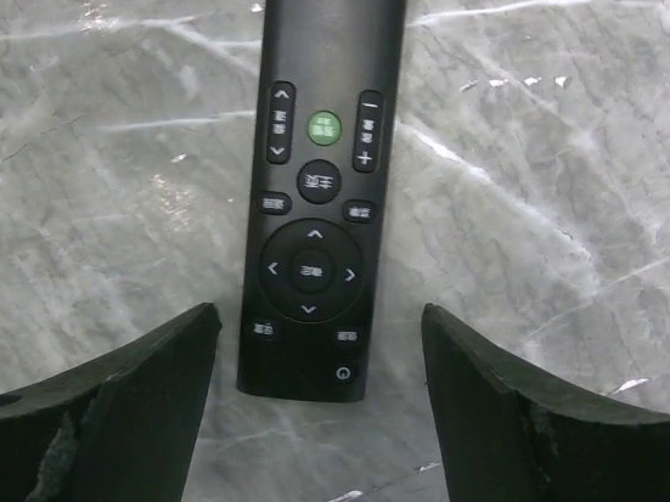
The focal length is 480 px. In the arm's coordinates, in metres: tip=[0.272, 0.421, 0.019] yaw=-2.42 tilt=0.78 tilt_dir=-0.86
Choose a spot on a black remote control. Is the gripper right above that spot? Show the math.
Black remote control: pixel (333, 20)
Going straight down, the gripper lands at: (316, 316)
Error right in the image ≈ 0.006 m
Error up in the image ≈ 0.085 m
Image right, in the arm's axes = (cos(yaw), sin(yaw)) = (cos(-2.42), sin(-2.42)) = (-0.751, -0.661)
Image up, in the arm's axes = (-sin(yaw), cos(yaw)) = (0.661, -0.751)
Move = error right × image right + error up × image up = 0.006 × (-0.751, -0.661) + 0.085 × (0.661, -0.751) = (0.052, -0.068) m
Goal = tip + move = (0.272, 0.421) + (0.052, -0.068) = (0.324, 0.353) m
Length of the move = √(0.052² + (-0.068)²) = 0.086 m
Lined up (within 0.02 m)? 0.086 ≥ 0.02, so no
